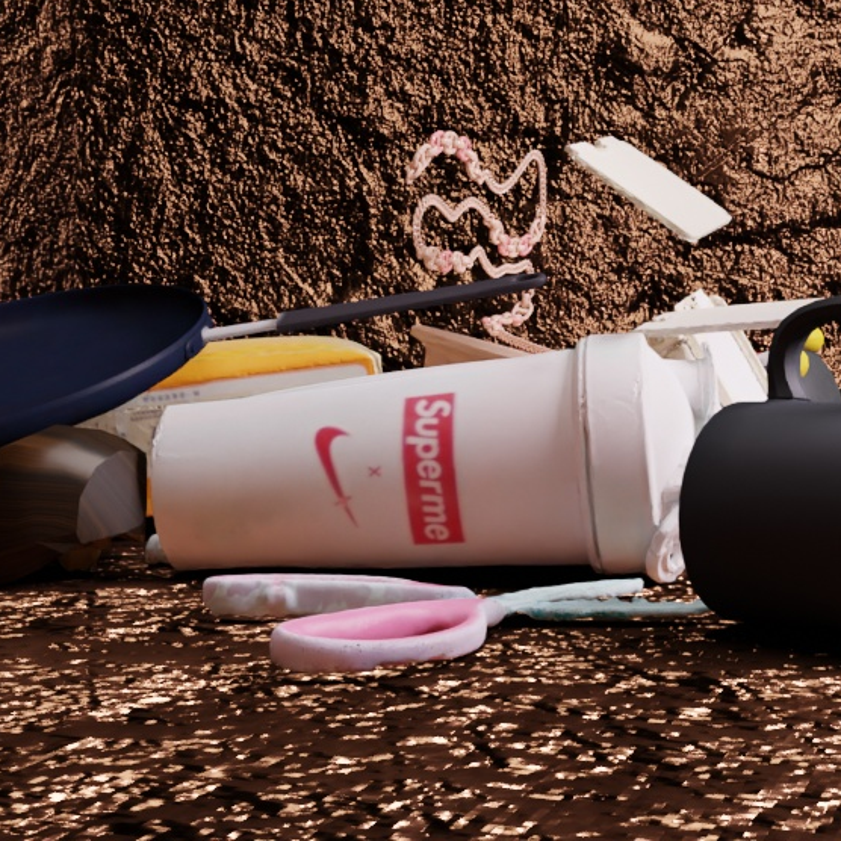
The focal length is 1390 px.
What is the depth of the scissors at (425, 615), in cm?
45.0
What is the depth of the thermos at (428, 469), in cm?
55.3
